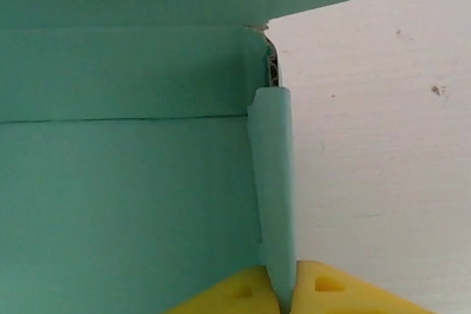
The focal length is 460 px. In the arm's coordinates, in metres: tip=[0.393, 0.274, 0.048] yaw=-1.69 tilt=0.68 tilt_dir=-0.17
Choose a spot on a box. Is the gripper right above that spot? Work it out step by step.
Box: at (93, 119)
Where the gripper would land: (273, 272)
Error right in the image ~ -0.048 m
Error up in the image ~ 0.040 m
Image right, in the arm's axes = (cos(yaw), sin(yaw)) = (cos(-1.69), sin(-1.69)) = (-0.119, -0.993)
Image up, in the arm's axes = (-sin(yaw), cos(yaw)) = (0.993, -0.119)
Move = error right * image right + error up * image up = -0.048 * (-0.119, -0.993) + 0.040 * (0.993, -0.119) = (0.045, 0.043) m
New position = tip + move = (0.393, 0.274) + (0.045, 0.043) = (0.438, 0.317) m
Distance to move = sqrt(0.045**2 + 0.043**2) = 0.062 m
Lined up (within 0.02 m)? 0.062 >= 0.02, so no
